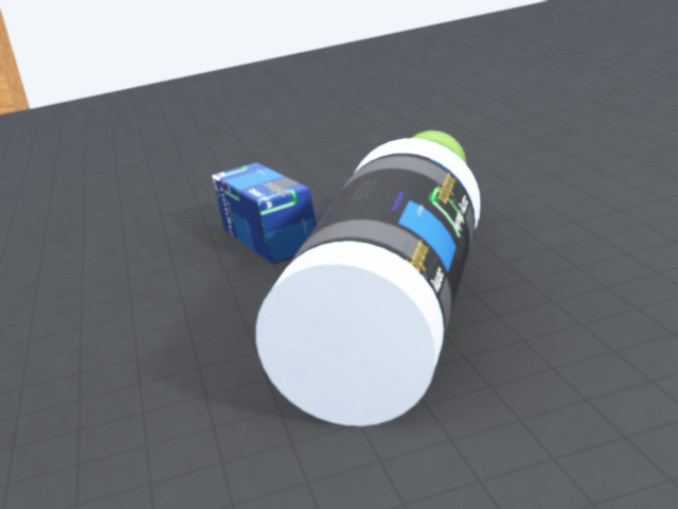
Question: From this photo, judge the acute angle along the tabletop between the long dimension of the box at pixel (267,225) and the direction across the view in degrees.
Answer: 63

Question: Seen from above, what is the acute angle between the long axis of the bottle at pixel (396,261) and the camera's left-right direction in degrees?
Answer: 76

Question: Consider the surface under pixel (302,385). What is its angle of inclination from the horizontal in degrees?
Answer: 90

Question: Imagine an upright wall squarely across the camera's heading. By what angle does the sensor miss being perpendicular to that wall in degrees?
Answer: 68

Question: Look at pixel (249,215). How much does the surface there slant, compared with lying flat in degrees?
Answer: 90

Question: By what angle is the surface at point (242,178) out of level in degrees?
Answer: 0

